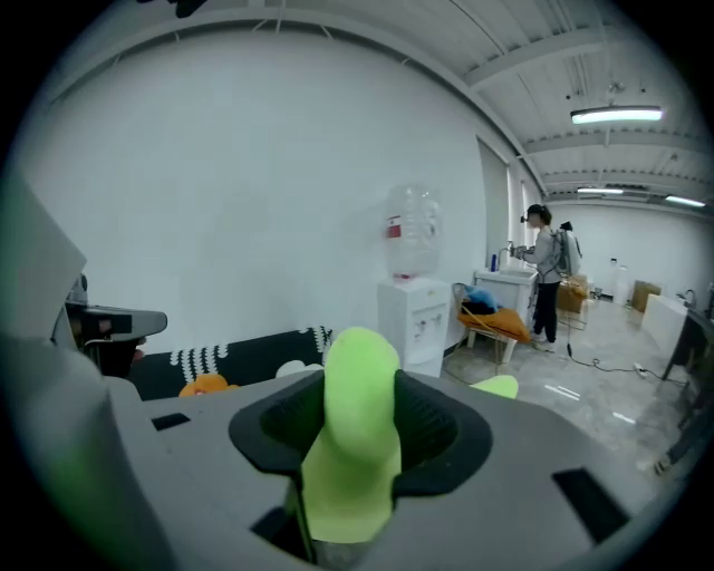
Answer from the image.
Query: What's the distance from my viewpoint to the spot at [338, 282] (metres)? Round it. Leave out the unit.
Result: 0.88
Query: Estimate the camera's range to the spot at [243, 213]. (Unit: metres) Round it. Leave out the unit.
Result: 0.61
Query: Range to the spot at [475, 364] (metres)? Round it. Leave out the unit.
Result: 1.37
